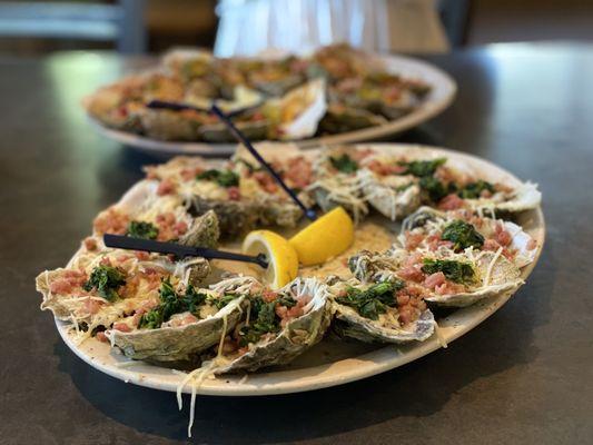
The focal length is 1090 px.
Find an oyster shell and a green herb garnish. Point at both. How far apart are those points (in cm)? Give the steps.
Oyster shell: at (473, 293), depth ≈ 64.3 cm
Green herb garnish: at (171, 305), depth ≈ 64.8 cm
Gap in the image plane ≈ 17.8 cm
Depth gap = 64.8 − 64.3 = 0.5 cm
Total distance = √(gap in the image plane² + depth gap²) = √(17.8² + 0.5²) = 17.8 cm
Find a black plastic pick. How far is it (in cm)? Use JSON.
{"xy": [179, 249], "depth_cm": 70.7}
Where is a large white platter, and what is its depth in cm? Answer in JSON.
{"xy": [329, 350], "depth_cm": 64.7}
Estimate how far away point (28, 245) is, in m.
0.859
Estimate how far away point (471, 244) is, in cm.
70.3
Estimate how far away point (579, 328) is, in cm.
70.9
